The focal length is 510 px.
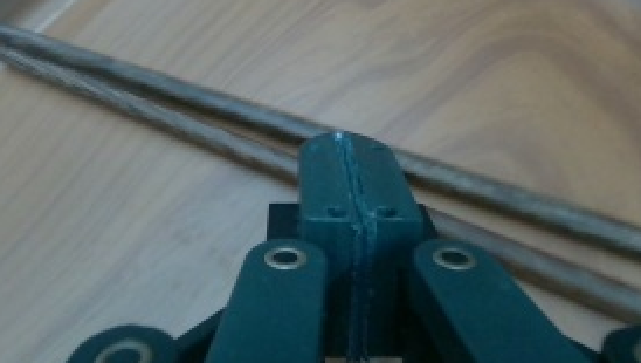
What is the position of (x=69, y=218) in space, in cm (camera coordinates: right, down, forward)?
(-5.6, 0.8, 11.0)

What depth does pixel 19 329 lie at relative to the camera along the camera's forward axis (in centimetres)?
10.0

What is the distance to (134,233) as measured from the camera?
0.360ft

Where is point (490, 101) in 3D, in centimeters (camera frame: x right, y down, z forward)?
(4.2, -2.0, 12.9)

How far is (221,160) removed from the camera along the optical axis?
11.8cm

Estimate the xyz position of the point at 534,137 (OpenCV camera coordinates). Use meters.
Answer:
(0.052, -0.011, 0.125)

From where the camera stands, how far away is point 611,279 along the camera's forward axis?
113 mm

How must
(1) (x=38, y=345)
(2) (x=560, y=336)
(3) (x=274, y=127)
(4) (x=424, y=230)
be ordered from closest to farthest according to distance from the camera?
(2) (x=560, y=336), (4) (x=424, y=230), (1) (x=38, y=345), (3) (x=274, y=127)

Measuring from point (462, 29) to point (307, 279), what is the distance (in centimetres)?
9.8

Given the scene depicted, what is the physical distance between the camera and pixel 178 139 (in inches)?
4.69

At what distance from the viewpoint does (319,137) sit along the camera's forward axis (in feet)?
0.291

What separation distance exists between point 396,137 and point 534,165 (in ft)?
0.108

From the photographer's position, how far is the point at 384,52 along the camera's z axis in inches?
5.23

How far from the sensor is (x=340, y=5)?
13.8 centimetres

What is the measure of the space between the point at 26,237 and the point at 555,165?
121 millimetres

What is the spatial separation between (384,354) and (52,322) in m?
0.068

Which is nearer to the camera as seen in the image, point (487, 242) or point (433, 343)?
point (433, 343)

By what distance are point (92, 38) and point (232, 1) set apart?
39 mm

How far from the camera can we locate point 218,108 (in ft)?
0.401

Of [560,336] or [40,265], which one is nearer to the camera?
[560,336]

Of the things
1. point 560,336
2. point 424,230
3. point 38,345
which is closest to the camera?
point 560,336

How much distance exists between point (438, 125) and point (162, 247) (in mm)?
71

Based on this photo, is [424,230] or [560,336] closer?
[560,336]
